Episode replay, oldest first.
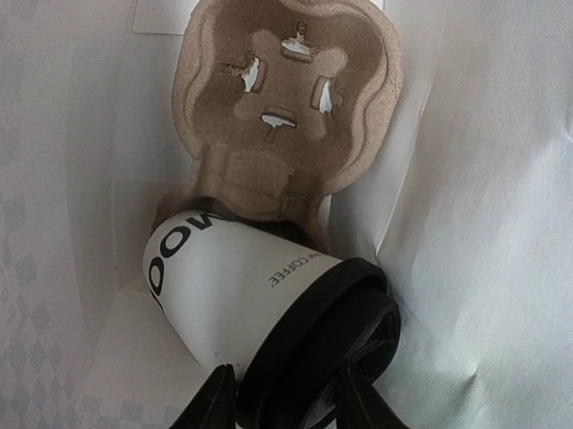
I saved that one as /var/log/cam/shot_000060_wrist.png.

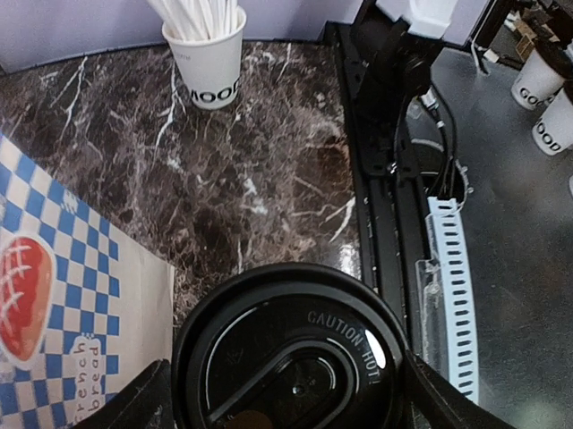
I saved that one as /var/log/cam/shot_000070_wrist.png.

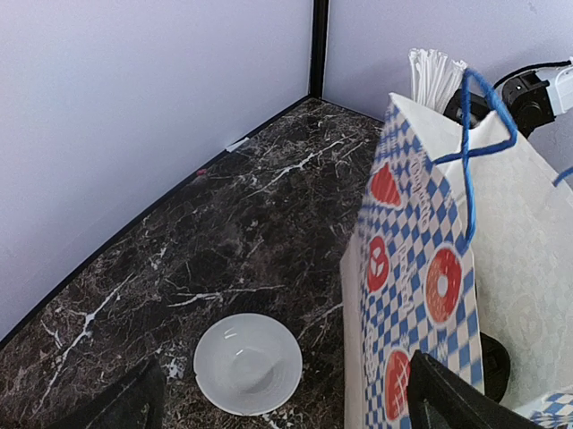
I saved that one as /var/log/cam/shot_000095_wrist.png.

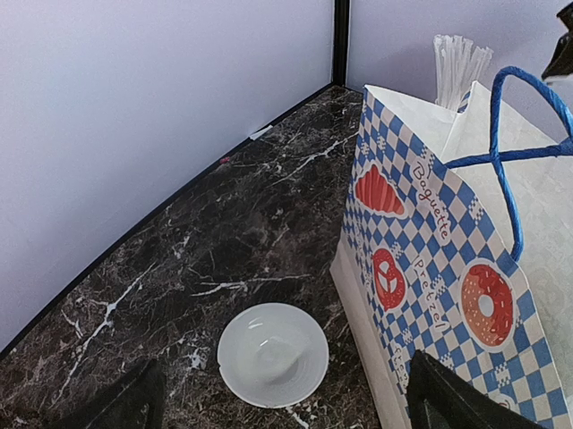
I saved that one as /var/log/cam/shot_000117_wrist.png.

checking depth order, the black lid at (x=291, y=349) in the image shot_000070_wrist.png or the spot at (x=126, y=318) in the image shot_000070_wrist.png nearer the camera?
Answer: black lid at (x=291, y=349) in the image shot_000070_wrist.png
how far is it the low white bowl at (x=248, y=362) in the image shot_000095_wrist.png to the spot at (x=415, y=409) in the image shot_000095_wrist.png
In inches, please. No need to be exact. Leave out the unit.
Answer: 12
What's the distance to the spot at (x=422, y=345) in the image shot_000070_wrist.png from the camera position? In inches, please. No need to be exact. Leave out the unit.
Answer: 10
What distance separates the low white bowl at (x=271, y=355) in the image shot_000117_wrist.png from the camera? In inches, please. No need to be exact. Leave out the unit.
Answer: 13
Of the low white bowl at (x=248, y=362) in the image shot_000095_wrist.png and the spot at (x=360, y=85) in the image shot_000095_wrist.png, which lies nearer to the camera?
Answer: low white bowl at (x=248, y=362) in the image shot_000095_wrist.png
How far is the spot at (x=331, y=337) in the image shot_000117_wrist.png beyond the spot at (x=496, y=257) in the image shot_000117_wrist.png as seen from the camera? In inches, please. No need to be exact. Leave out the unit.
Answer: 9
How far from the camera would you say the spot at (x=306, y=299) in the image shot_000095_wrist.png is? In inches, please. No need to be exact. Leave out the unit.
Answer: 16
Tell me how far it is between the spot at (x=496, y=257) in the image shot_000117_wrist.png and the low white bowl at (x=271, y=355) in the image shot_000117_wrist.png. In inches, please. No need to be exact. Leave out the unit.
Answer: 11
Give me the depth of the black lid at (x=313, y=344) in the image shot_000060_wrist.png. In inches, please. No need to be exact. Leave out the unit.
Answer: 3
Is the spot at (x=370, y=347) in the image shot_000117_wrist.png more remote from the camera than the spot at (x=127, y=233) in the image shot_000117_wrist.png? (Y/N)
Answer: N
